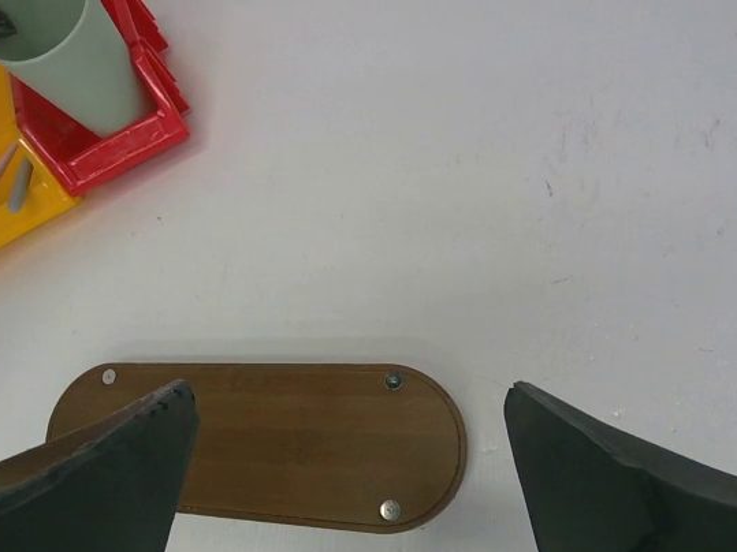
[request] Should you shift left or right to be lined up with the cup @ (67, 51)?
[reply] Confirmed: left.
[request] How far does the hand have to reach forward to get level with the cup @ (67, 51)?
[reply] The cup @ (67, 51): 11.8 inches.
